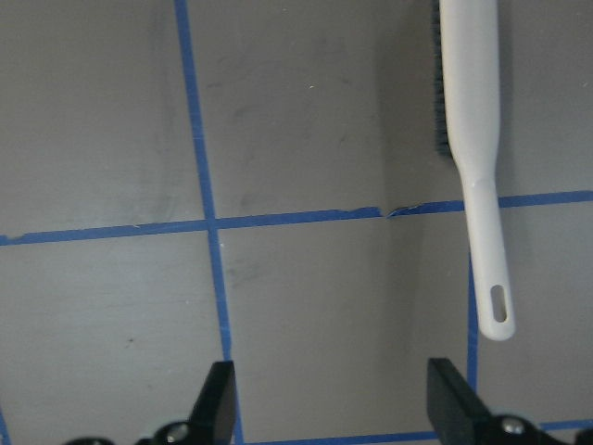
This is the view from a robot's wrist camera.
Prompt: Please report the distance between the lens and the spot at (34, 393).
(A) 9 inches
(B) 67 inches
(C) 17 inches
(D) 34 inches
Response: C

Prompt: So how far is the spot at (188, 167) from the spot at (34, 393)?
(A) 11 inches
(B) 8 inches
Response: A

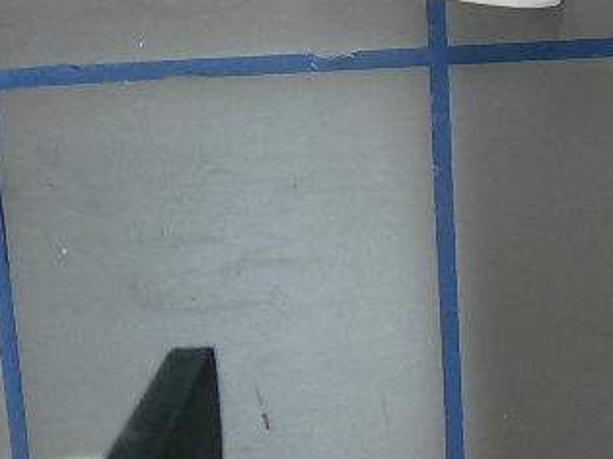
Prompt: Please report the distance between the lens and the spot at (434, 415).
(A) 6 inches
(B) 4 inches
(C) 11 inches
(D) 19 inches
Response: D

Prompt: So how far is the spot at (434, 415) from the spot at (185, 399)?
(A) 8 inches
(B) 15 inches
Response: B

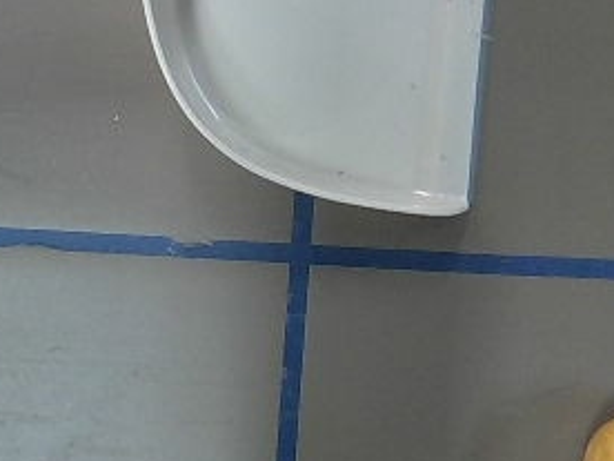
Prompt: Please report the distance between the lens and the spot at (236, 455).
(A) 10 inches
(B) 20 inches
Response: B

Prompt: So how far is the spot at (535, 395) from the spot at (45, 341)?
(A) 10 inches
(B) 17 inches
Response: A

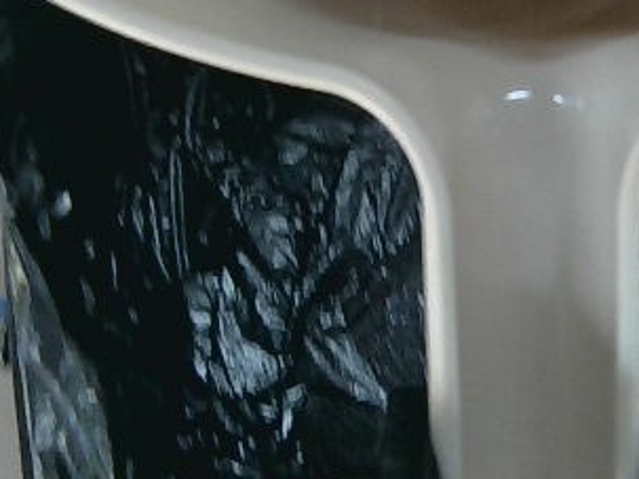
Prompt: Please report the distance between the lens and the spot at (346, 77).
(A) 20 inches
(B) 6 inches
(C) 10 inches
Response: B

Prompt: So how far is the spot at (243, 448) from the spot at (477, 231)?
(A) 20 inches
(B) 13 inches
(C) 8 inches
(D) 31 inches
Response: C

